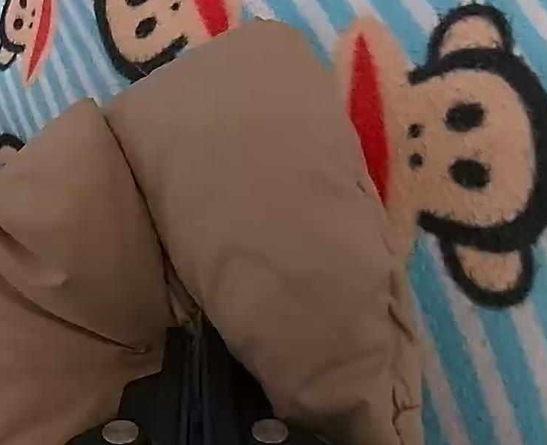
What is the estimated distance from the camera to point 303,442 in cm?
7.6

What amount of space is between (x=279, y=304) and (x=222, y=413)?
0.028 m

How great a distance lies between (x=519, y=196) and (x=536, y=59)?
0.038 m

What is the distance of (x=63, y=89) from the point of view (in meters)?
0.204

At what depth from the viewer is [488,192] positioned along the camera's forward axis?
0.114 metres

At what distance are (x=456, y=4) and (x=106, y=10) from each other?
0.489 ft

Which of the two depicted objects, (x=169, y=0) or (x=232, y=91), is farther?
(x=169, y=0)

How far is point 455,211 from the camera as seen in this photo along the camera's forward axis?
0.118 m

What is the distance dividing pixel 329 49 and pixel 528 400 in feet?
0.389

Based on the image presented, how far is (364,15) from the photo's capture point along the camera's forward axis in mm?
131

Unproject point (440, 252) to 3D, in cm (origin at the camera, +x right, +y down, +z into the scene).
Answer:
(4.6, 0.8, 12.0)

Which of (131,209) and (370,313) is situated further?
(131,209)

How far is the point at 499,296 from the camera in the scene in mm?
111

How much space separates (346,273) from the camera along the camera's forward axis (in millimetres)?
102

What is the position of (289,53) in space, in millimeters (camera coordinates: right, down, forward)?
(6, -49, 126)

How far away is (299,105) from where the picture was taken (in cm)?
11.9

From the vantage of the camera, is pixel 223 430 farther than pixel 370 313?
No

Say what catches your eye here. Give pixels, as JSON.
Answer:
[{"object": "jacket", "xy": [87, 241]}]
